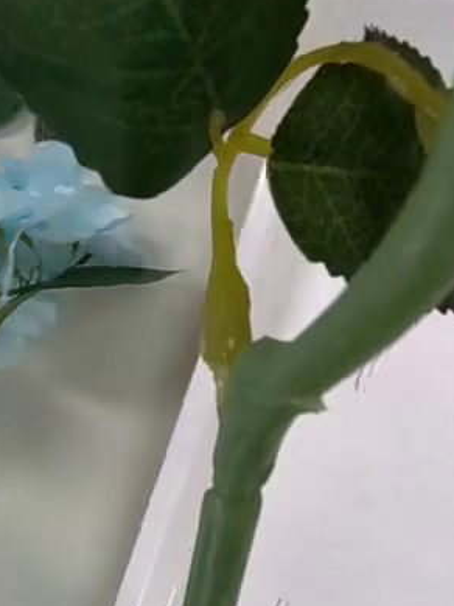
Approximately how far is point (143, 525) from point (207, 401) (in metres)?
0.065

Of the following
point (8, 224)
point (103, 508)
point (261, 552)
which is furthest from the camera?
point (103, 508)

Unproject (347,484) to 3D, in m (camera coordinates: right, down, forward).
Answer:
(0.055, 0.083, 0.277)

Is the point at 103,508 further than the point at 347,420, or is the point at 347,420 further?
the point at 103,508

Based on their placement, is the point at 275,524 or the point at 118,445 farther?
the point at 118,445

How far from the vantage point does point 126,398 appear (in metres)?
0.322

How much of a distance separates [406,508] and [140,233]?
0.192 m

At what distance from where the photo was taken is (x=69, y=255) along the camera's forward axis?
0.297 m

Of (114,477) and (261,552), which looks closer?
(261,552)

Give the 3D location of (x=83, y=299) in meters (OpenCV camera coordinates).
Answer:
(-0.080, -0.002, 0.339)

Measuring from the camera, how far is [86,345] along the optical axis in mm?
334

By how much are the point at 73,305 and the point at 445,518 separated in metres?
0.216

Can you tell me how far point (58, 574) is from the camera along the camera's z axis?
31.8 centimetres

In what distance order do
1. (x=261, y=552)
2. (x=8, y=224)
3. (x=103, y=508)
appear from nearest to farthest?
(x=8, y=224) → (x=261, y=552) → (x=103, y=508)

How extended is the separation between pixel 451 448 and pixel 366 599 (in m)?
0.078

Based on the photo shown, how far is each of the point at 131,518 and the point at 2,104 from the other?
0.252 m

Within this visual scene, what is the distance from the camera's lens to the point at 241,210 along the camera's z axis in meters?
0.319

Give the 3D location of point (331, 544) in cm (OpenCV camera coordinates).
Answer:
(4.8, 11.1, 27.5)

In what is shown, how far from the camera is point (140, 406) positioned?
1.048 ft

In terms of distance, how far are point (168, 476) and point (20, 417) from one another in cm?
11.5

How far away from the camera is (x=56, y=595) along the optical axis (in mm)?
317

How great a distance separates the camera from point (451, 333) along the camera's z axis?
0.276 meters

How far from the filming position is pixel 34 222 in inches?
10.50
